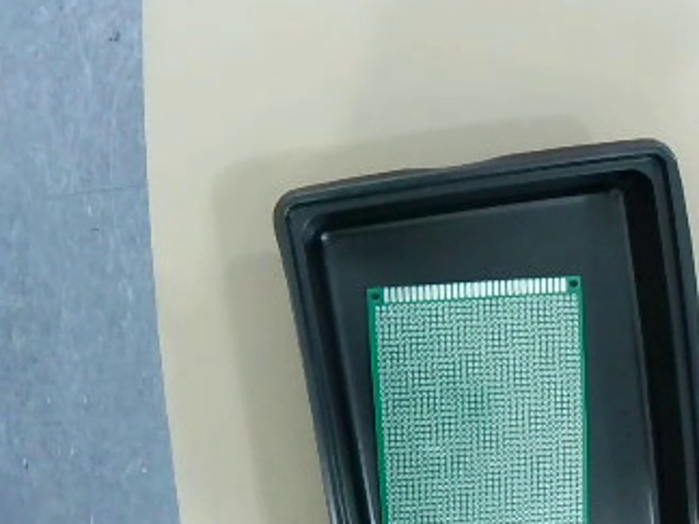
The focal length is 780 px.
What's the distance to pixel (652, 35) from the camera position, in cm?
28.2 cm
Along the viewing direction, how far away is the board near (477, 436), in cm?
28.0 cm
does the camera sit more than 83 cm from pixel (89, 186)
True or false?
True
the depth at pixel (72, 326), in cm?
117.9 cm
